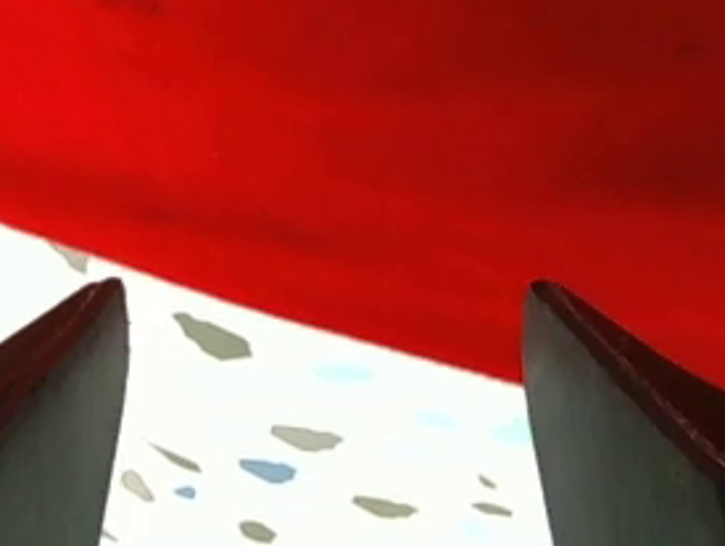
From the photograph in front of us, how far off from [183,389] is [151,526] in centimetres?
9.8

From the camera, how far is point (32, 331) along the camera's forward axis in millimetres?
117

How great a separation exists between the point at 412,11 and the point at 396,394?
4.17 inches

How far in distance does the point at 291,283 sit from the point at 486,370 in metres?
0.041

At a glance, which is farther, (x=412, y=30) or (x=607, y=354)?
(x=412, y=30)

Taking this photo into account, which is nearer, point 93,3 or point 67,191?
point 93,3

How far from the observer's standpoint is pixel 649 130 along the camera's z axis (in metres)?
0.147

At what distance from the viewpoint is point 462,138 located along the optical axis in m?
0.160

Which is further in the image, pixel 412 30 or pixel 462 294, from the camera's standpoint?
pixel 462 294

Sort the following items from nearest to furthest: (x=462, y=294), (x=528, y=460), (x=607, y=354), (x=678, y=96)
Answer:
(x=607, y=354) → (x=678, y=96) → (x=462, y=294) → (x=528, y=460)

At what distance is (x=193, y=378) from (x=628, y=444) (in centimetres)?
17.2

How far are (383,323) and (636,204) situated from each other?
2.41 inches

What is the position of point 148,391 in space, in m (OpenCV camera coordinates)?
(-0.055, 0.030, 0.270)

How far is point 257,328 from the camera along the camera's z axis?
0.228 meters

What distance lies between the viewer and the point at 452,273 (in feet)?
0.609

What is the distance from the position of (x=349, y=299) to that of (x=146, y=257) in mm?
44

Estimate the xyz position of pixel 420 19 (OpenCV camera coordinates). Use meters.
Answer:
(0.008, -0.036, 0.145)

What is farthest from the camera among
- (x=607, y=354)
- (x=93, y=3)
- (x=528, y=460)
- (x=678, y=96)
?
(x=528, y=460)

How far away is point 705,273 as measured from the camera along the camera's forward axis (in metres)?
0.165

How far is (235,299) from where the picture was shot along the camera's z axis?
0.212 meters

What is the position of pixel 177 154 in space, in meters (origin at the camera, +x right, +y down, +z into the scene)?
(-0.033, -0.022, 0.186)

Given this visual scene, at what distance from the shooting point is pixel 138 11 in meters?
0.162

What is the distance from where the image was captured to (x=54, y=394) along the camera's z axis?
0.352 ft
